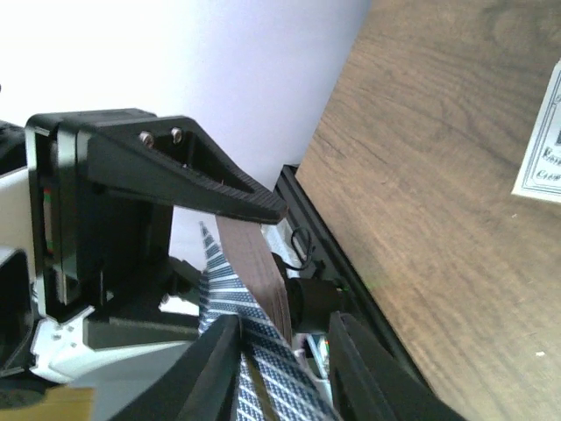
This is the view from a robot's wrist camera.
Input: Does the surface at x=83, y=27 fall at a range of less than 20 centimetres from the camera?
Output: no
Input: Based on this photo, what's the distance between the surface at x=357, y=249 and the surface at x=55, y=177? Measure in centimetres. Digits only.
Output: 33.4
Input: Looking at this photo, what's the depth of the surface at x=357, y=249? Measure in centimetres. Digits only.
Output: 40.9
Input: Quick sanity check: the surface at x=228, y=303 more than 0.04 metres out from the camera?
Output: yes
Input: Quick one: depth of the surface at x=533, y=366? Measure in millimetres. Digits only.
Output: 224
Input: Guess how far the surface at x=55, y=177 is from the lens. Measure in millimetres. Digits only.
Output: 136
